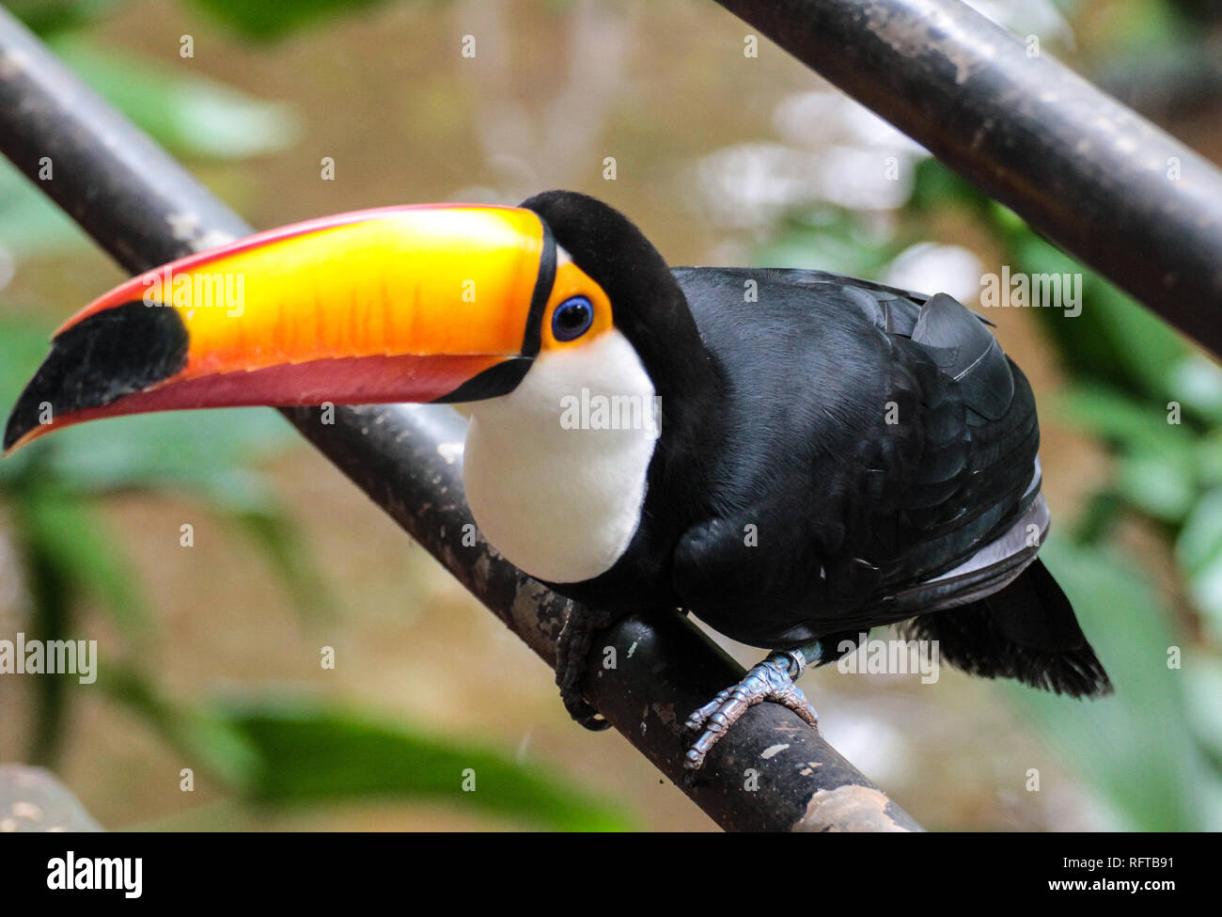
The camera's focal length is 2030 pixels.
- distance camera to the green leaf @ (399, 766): 116.8 centimeters
